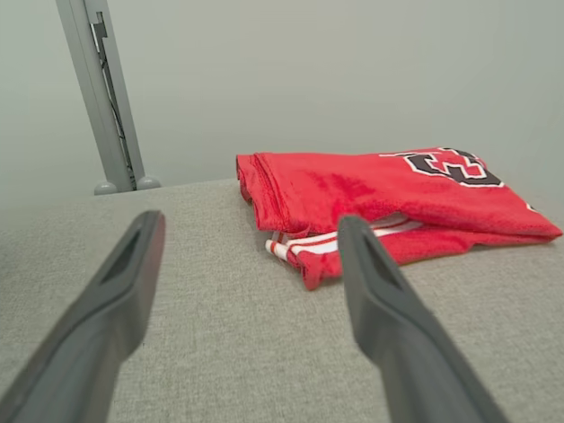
Operator: which one is more distant the point at (x=82, y=312) or the point at (x=406, y=182)
Robot: point at (x=406, y=182)
Operator: Tell me the distance between the camera and the point at (x=257, y=383). Use centimeters. No need to be exact. Just the number.
Robot: 22
Operator: whats closer to the camera the point at (x=190, y=234) or the point at (x=433, y=21)
Robot: point at (x=190, y=234)
